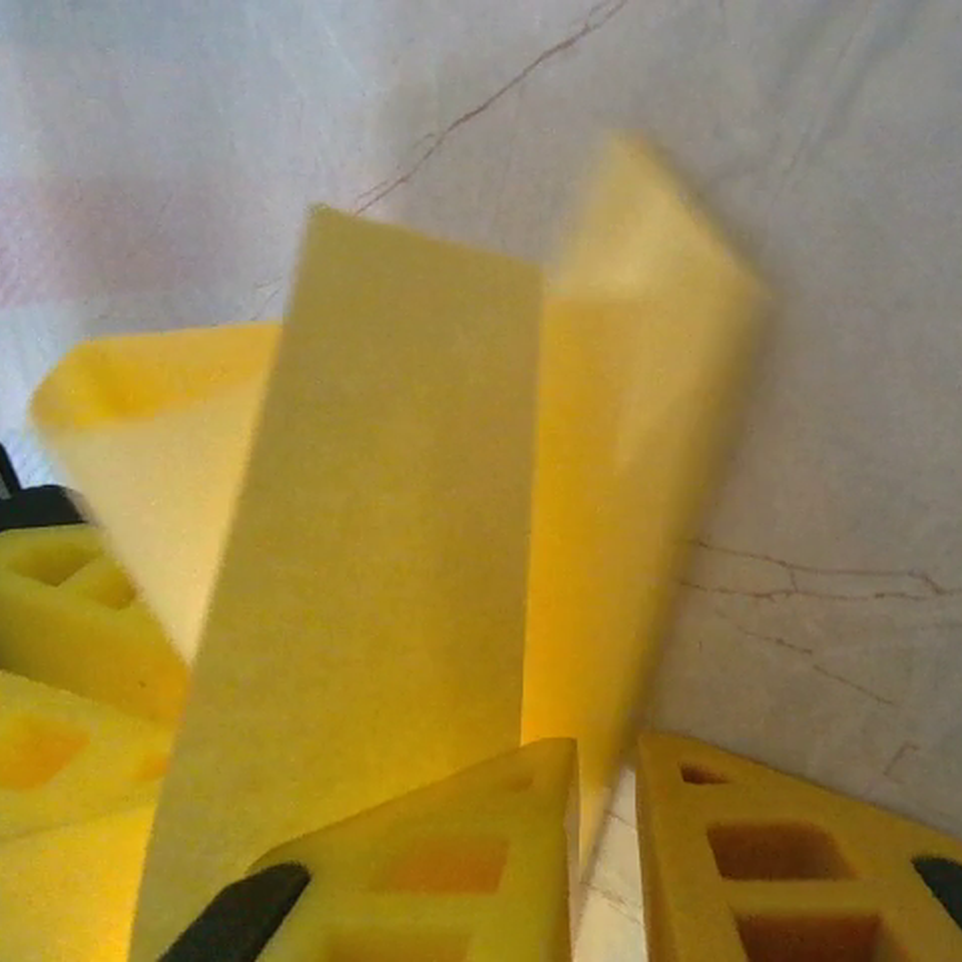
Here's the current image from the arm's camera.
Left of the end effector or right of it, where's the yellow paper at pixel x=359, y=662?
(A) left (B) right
A
